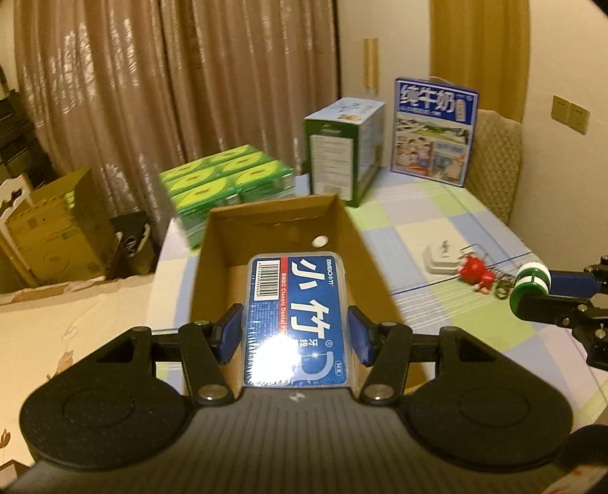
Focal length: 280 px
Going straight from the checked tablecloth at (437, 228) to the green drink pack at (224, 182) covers 473 millimetres.
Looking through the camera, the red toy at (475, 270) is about 424 millimetres away.
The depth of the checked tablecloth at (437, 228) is 574 millimetres.
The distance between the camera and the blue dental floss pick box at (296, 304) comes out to 141 millimetres.
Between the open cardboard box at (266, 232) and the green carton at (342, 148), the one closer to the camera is the open cardboard box.
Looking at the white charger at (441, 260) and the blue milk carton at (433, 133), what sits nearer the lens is the white charger.
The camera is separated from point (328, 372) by 115 millimetres.
